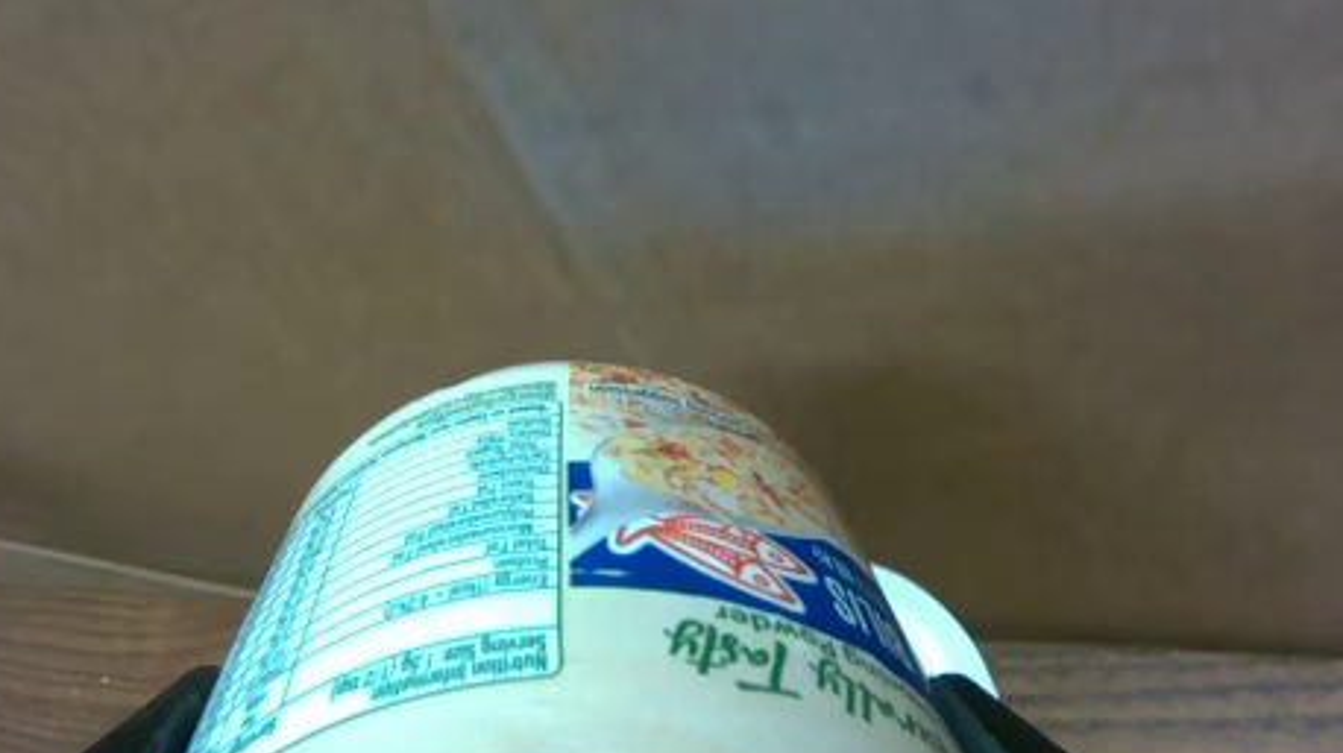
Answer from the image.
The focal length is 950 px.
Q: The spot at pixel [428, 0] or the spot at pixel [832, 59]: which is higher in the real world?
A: spot at pixel [428, 0]
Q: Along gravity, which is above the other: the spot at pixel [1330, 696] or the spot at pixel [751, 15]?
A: spot at pixel [751, 15]
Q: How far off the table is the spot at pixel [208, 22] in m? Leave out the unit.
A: 0.182
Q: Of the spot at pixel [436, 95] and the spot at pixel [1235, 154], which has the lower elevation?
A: spot at pixel [1235, 154]
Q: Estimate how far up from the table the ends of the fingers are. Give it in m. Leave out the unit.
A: 0.126
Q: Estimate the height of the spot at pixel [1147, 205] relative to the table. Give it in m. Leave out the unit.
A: 0.110
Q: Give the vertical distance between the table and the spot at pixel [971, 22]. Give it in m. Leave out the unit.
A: 0.145
